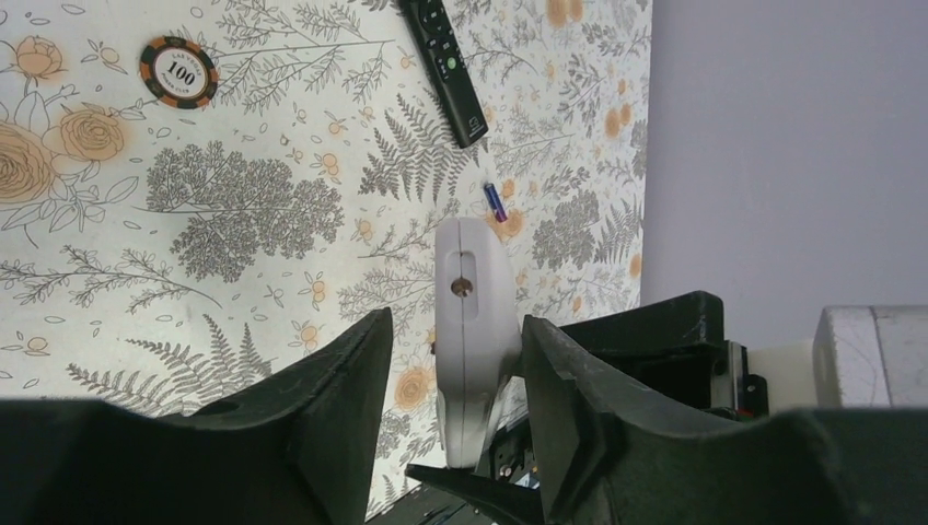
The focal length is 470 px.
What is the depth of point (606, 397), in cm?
8.2
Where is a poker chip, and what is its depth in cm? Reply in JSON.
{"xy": [178, 70], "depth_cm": 27.2}
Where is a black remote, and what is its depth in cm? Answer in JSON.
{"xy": [442, 57], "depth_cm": 39.7}
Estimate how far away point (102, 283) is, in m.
0.263
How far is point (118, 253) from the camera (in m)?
0.267
